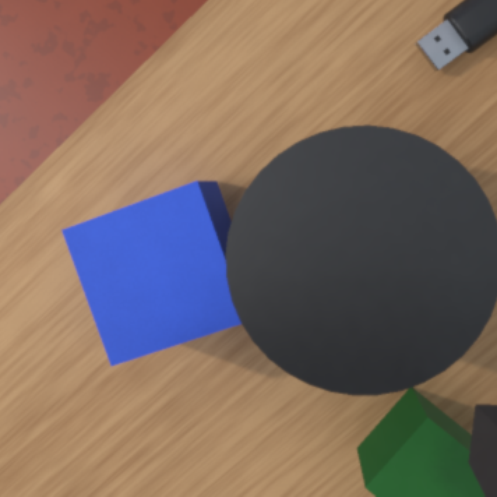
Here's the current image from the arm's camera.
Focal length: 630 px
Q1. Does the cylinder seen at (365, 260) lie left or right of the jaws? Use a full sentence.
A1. Relative to the end effector, the cylinder seen at (365, 260) falls on the right.

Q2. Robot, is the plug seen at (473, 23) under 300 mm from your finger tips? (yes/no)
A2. Yes

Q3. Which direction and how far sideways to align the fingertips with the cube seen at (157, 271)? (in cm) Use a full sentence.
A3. Measured sideways from the fingers, the position of the cube seen at (157, 271) is 1.8 cm to the left.

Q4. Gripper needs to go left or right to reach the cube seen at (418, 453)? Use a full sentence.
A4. To bring the tool in line with the cube seen at (418, 453), nudge it right.

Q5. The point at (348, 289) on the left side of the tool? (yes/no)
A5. No

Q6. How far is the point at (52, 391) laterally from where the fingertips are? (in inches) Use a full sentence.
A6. To line the gripper up with the point at (52, 391), it needs to move 2.5 in to the left.

